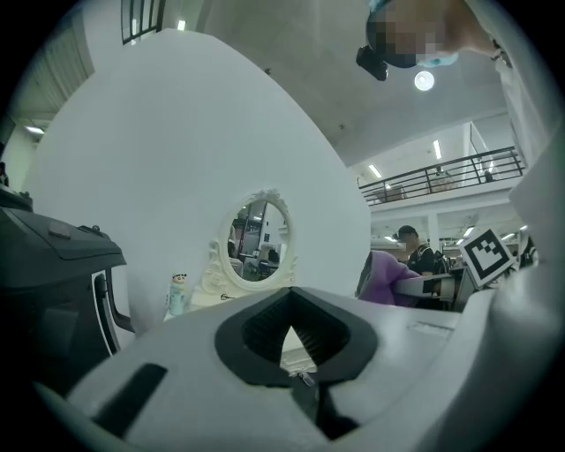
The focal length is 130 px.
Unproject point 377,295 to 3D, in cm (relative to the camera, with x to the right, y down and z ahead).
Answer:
(14.5, 11.3, 17.1)

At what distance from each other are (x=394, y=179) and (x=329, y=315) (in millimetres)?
4816

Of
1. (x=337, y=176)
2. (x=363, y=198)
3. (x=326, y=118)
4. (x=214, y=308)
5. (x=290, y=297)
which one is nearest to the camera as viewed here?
(x=214, y=308)

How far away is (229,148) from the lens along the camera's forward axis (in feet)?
2.680

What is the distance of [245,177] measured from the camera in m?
0.870

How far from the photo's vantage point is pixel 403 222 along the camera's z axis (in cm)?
302.5

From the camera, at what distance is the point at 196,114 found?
680 millimetres

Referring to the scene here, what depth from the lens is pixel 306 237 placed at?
3.634 feet

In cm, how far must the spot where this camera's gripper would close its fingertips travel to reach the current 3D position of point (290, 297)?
1.4

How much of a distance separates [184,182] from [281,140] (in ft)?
2.825

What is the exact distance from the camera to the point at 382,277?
171mm

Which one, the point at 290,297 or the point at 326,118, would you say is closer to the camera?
the point at 290,297

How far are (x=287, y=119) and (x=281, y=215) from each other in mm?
1022

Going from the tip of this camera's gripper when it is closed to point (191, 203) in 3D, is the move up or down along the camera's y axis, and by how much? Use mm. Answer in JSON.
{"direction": "up", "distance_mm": 169}

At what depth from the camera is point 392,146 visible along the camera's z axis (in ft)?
10.480

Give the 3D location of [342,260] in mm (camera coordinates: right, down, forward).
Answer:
(638, 412, 1381)

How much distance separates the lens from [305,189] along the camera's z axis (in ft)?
3.857

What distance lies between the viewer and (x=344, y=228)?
1466 mm

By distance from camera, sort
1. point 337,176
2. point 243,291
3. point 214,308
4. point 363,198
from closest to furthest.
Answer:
point 214,308 → point 243,291 → point 337,176 → point 363,198

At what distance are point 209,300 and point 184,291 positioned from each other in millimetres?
147

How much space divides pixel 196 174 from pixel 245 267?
67.1cm

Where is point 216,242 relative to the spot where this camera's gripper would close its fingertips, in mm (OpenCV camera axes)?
(-407, 55, 616)

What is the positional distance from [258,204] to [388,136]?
4.818 meters

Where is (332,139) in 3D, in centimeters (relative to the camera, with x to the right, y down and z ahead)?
(180.7, -325.6, 447.0)

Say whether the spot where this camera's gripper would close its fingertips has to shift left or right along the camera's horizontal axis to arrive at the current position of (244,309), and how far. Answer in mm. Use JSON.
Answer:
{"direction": "left", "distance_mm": 34}

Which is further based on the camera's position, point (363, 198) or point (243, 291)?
point (363, 198)

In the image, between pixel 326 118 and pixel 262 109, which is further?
pixel 326 118
